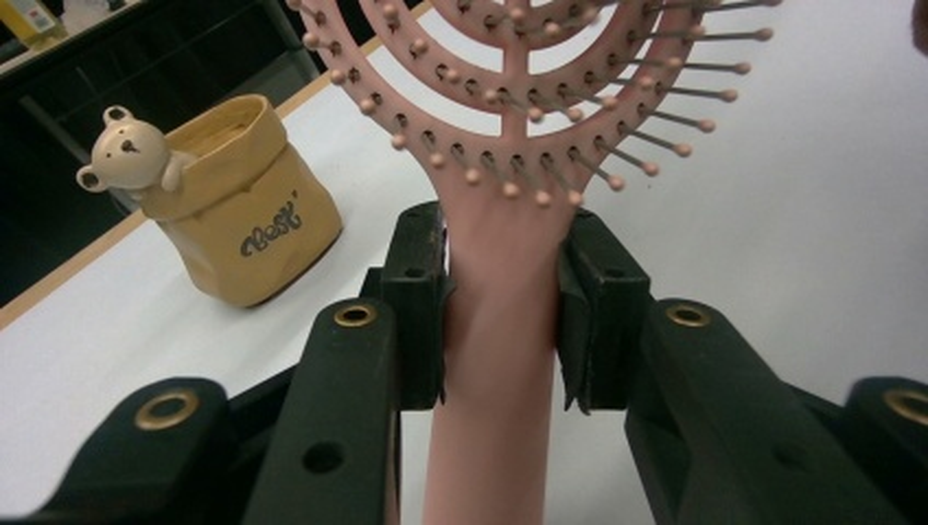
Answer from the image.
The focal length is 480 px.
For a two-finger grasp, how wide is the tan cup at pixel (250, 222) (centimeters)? 7.0 cm
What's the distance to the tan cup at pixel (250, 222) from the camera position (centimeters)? 22.1 cm
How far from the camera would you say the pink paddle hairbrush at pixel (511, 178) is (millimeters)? 91 mm
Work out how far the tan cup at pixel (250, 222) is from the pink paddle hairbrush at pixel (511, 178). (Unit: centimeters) 17.0 cm
